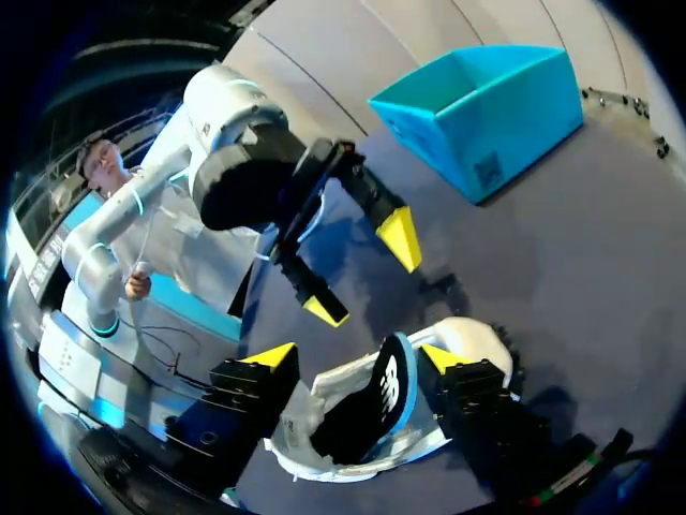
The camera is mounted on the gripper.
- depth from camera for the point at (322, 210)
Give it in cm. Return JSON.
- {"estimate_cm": 59.0}
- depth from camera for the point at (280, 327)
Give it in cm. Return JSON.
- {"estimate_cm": 44.1}
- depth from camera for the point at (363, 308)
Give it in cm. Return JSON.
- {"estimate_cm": 32.3}
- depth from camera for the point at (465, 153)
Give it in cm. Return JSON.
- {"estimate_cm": 22.2}
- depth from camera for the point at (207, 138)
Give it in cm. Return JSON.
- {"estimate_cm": 16.5}
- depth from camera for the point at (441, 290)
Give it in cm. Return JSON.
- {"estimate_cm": 25.6}
